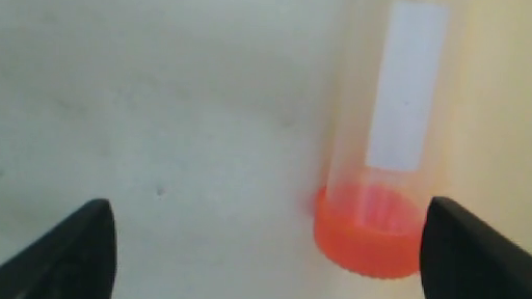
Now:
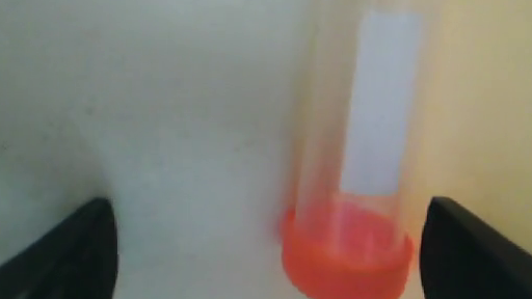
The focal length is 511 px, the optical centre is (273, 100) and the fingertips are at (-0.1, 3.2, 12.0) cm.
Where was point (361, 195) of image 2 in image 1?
[385, 170]
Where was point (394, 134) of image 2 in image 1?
[417, 116]
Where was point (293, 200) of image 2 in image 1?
[325, 179]
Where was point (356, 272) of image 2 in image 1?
[379, 240]
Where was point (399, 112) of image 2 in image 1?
[422, 96]
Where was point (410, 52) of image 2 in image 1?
[434, 41]
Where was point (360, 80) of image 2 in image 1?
[387, 65]
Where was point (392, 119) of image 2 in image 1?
[415, 102]
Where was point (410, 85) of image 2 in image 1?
[434, 72]
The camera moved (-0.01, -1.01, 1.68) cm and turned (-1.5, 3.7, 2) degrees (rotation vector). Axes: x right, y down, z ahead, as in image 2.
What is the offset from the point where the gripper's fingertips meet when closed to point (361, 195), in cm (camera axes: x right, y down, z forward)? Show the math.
Same point in image 1: (385, 170)
Lens distortion: small
Without the rotation = (385, 170) rotated by (1.5, -3.7, -2) degrees = (353, 152)
Disparity in y = 152 - 195 = -43 px
Pixels from centre = 152 - 100 = 52 px
Depth = (focal length * move down - pixels from centre * move ahead) / disparity = (511 * (-1.01) - 52 * 1.68) / (-43) = (-516.11 - 87.36) / (-43) = -603.47 / (-43) = 14.0 cm
Right of the camera = (x - centre x) * depth / focal length = (361 - 273) * 14.0 / 511 = 2.4 cm
Down from the camera = (y - centre y) * depth / focal length = (195 - 100) * 14.0 / 511 = 2.6 cm
Offset = (right, down, depth) - fingertips = (2.4, 2.6, 14.0) - (-0.1, 3.2, 12.0) = (2.5, -0.6, 2.0) cm
If I closed now, would that point be between the fingertips? no
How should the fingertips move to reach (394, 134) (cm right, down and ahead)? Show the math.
Same point in image 1: (417, 116)
Lens distortion: small
Without the rotation = (417, 116) rotated by (1.5, -3.7, -2) degrees = (382, 98)
Disparity in y = 98 - 134 = -36 px
Pixels from centre = 98 - 100 = -2 px
Depth = (focal length * move down - pixels from centre * move ahead) / disparity = (511 * (-1.01) - (-2) * 1.68) / (-36) = (-516.11 - (-3.36)) / (-36) = -512.75 / (-36) = 14.2 cm
Right of the camera = (x - centre x) * depth / focal length = (394 - 273) * 14.2 / 511 = 3.4 cm
Down from the camera = (y - centre y) * depth / focal length = (134 - 100) * 14.2 / 511 = 0.9 cm
Offset = (right, down, depth) - fingertips = (3.4, 0.9, 14.2) - (-0.1, 3.2, 12.0) = (3.5, -2.3, 2.2) cm
If I closed now, would that point be between the fingertips? no
